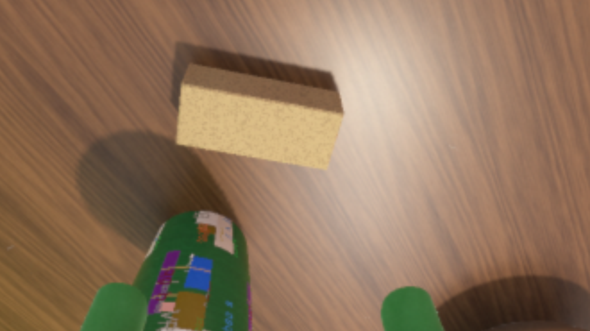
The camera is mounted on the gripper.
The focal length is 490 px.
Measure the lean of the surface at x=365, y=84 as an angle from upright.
90 deg.
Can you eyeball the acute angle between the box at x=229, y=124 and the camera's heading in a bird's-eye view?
76 deg.
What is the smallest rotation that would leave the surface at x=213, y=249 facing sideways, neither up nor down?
6 deg.
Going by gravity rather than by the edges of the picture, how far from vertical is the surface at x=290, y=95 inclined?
1 deg.
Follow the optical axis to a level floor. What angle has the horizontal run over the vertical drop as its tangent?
33 deg.
